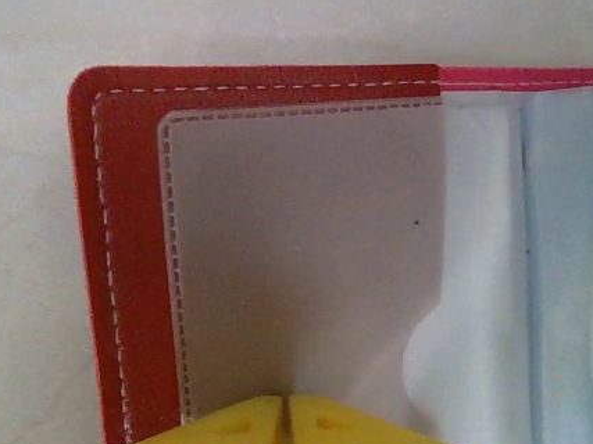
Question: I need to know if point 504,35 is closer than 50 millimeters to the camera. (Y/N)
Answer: N.

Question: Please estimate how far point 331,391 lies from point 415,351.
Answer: 17 millimeters.

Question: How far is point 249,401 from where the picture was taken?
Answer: 86 millimeters.

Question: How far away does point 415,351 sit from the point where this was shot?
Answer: 97 millimeters.

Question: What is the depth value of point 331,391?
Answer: 94 millimeters.

